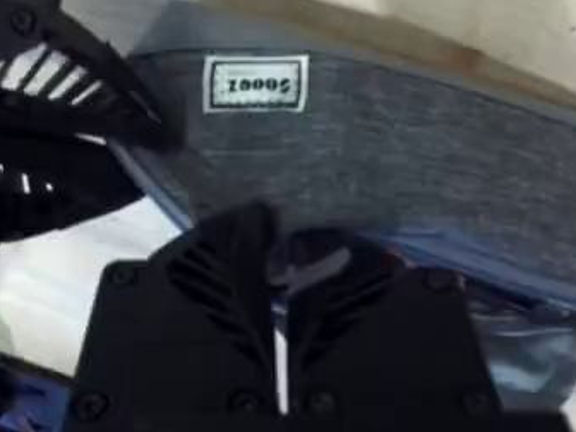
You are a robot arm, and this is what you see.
| distance from camera to point (158, 103) | 21.8 cm |
| estimated 3D distance, point (72, 280) to point (568, 98) | 29.2 cm |
| depth to point (568, 98) | 26.0 cm |
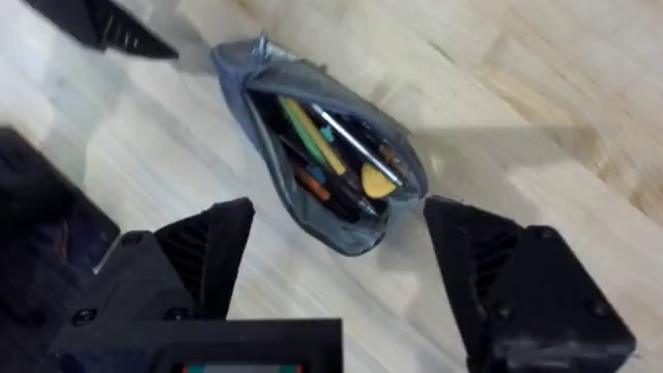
| distance from camera to point (371, 143) | 35.6 cm |
| estimated 3D distance, point (629, 155) to point (239, 121) | 35.3 cm |
| depth to point (629, 155) | 33.6 cm |
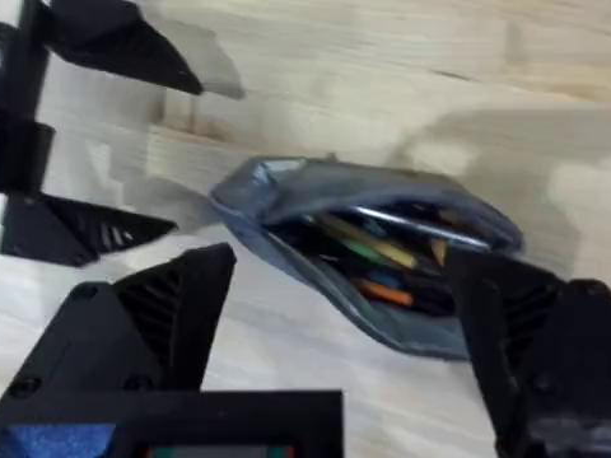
| distance from camera to point (427, 120) | 35.9 cm |
| estimated 3D distance, point (334, 249) to point (322, 174) | 6.5 cm |
| depth to point (131, 269) | 45.9 cm |
